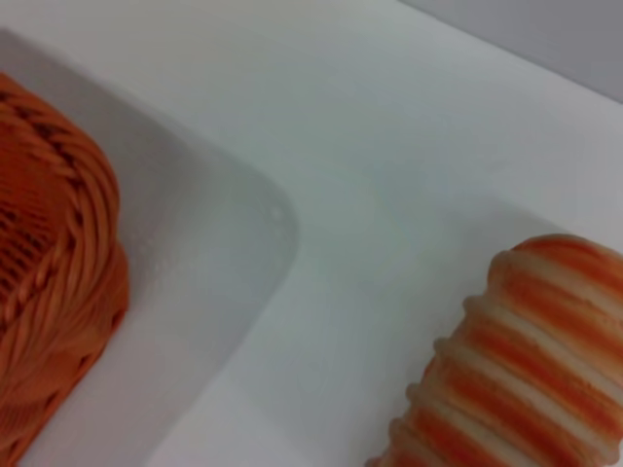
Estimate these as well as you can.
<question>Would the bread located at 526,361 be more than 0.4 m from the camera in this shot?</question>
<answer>no</answer>
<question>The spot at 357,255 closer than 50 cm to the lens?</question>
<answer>yes</answer>
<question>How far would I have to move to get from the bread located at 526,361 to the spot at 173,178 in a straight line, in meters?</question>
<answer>0.192 m</answer>
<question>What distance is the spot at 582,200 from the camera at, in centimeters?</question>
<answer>26.8 cm</answer>
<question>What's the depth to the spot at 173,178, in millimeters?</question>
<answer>302 mm</answer>
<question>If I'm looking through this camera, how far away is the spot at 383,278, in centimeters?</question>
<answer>26.8 cm</answer>
